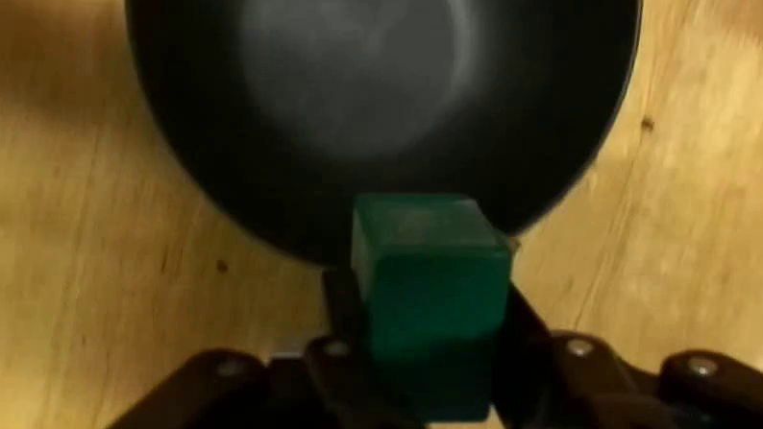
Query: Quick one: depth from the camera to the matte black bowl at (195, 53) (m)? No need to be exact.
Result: About 0.27 m from the camera.
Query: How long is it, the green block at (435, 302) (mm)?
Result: I make the green block at (435, 302) about 51 mm.
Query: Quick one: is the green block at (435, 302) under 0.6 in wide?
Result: Nope.
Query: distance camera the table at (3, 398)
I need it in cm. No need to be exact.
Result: Close to 29 cm.
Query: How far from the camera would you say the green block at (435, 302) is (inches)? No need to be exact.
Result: Estimated at 5 in.
